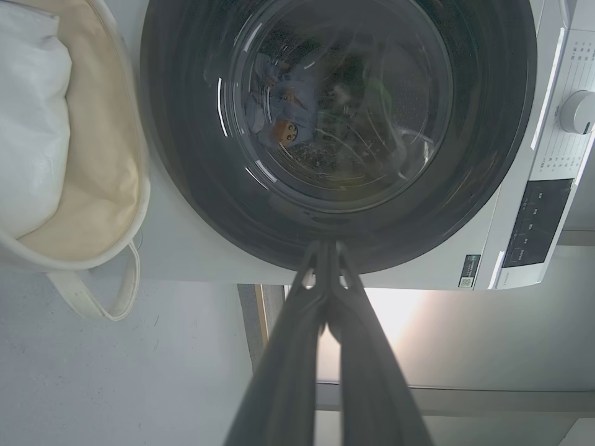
The estimated depth of the point at <413, 231> from the camera is 44cm.
The point at <107, 83> appears at a camera distance of 43cm.
Taking depth into account, the point at <393, 279> and the point at <413, 231> are 9cm apart.
The 3D distance between the point at <346, 181> and the point at <107, 83> comes to 36cm.
The point at <495, 236> is at a depth of 46cm.
From the camera's viewpoint, the farther of the point at <346, 181> and the point at <520, 108> is the point at <346, 181>.
